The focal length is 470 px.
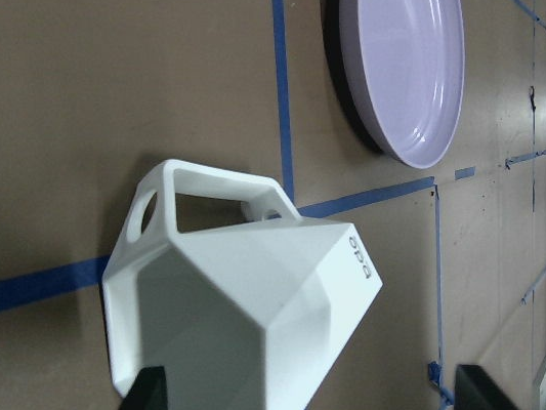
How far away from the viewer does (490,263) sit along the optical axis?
62.6cm

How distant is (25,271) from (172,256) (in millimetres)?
51

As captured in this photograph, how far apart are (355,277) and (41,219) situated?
0.127 m

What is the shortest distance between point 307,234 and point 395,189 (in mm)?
209

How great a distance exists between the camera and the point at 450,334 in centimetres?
50.5

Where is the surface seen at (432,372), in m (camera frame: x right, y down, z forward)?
(0.156, 0.163, 0.462)

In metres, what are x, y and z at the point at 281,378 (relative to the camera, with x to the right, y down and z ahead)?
(0.003, 0.054, 0.149)

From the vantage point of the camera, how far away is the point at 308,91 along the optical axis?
286 millimetres

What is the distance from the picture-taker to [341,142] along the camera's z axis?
0.318 meters

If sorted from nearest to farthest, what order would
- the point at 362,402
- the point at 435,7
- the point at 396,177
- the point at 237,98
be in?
the point at 237,98 → the point at 362,402 → the point at 396,177 → the point at 435,7

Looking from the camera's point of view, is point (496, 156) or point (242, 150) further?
point (496, 156)

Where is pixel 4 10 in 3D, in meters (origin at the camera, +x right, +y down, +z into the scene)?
(-0.087, -0.063, 0.153)

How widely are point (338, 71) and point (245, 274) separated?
19.8 cm

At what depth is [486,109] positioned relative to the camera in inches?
23.16

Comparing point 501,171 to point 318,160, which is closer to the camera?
point 318,160

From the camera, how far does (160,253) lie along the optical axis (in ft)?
0.525

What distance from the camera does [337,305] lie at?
0.186 meters

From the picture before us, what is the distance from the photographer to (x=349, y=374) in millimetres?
337

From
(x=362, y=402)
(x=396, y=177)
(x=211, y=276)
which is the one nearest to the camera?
(x=211, y=276)

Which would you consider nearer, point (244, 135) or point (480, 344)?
point (244, 135)

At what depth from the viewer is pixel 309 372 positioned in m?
0.163

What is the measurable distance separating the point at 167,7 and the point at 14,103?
80mm

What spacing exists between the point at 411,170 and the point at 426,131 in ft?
0.117
